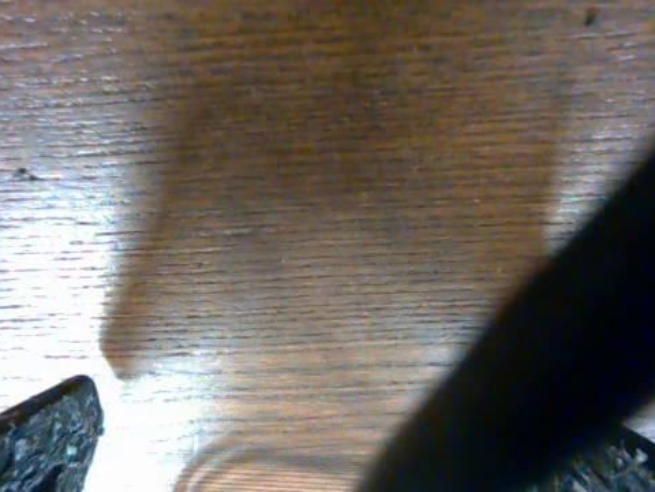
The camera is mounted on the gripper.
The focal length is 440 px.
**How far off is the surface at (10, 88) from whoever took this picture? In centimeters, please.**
It's 6.5cm away.

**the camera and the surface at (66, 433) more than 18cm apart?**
no

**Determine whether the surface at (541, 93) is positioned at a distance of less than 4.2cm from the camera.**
no

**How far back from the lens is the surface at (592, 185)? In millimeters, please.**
It's 69mm away.

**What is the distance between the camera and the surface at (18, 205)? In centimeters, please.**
Looks like 7.6cm.

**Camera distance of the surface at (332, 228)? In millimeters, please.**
Depth: 75mm.

